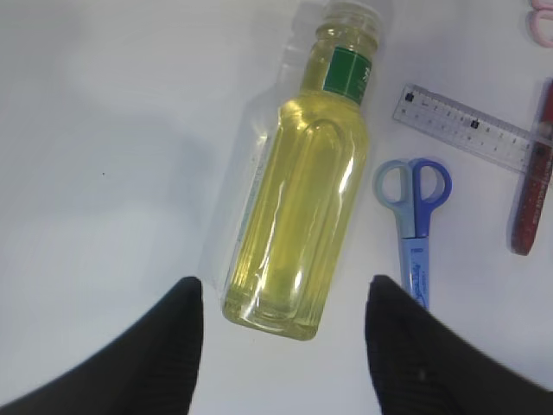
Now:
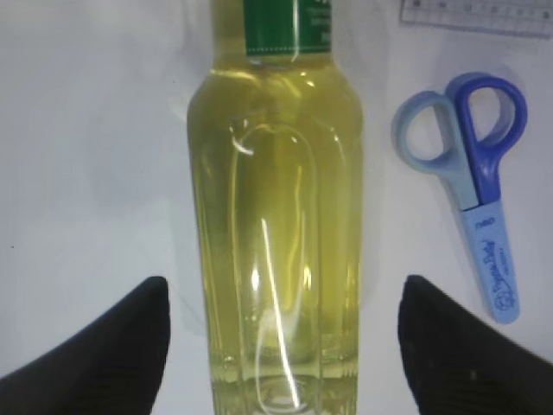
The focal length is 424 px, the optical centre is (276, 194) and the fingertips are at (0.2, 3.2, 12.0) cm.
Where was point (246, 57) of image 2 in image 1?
[320, 89]
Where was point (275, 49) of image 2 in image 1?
[336, 90]
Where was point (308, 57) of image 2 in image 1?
[350, 100]
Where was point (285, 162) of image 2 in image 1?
[324, 155]
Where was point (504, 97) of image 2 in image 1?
[440, 177]
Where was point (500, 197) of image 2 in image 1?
[428, 236]
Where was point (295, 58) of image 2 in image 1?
[344, 99]
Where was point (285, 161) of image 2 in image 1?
[324, 154]
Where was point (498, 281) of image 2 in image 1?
[418, 296]
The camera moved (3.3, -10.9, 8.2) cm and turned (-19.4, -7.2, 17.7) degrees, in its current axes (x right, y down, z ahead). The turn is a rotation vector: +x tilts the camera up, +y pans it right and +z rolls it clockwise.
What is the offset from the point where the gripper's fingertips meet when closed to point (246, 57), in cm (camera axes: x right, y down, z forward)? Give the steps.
In image 1: (320, 89)
Lens distortion: small
Without the rotation = (320, 89) rotated by (19.4, 7.2, -17.7) degrees = (321, -106)
Shift in y = -106 - 57 = -163 px
Pixels from centre = -106 - 194 = -300 px
Depth = (focal length * move down - pixels from centre * move ahead) / shift = (424 * (-10.9) - (-300) * 8.2) / (-163) = (-4621.6 - (-2460)) / (-163) = -2161.6 / (-163) = 13.3 cm
Right of the camera = (x - centre x) * depth / focal length = (246 - 276) * 13.3 / 424 = -0.9 cm
Down from the camera = (y - centre y) * depth / focal length = (57 - 194) * 13.3 / 424 = -4.3 cm
From the fingertips = (right, down, depth) - fingertips = (-0.9, -4.3, 13.3) - (0.2, 3.2, 12.0) = (-1.1, -7.5, 1.3) cm
If I closed now, would that point be between the fingertips? no
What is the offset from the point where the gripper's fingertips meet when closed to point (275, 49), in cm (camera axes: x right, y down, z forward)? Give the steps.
In image 1: (336, 90)
Lens distortion: small
Without the rotation = (336, 90) rotated by (19.4, 7.2, -17.7) degrees = (340, -112)
Shift in y = -112 - 49 = -161 px
Pixels from centre = -112 - 194 = -306 px
Depth = (focal length * move down - pixels from centre * move ahead) / shift = (424 * (-10.9) - (-306) * 8.2) / (-161) = (-4621.6 - (-2509.2)) / (-161) = -2112.4 / (-161) = 13.1 cm
Right of the camera = (x - centre x) * depth / focal length = (275 - 276) * 13.1 / 424 = 0.0 cm
Down from the camera = (y - centre y) * depth / focal length = (49 - 194) * 13.1 / 424 = -4.5 cm
From the fingertips = (right, down, depth) - fingertips = (0.0, -4.5, 13.1) - (0.2, 3.2, 12.0) = (-0.2, -7.7, 1.1) cm
If I closed now, would that point be between the fingertips? no
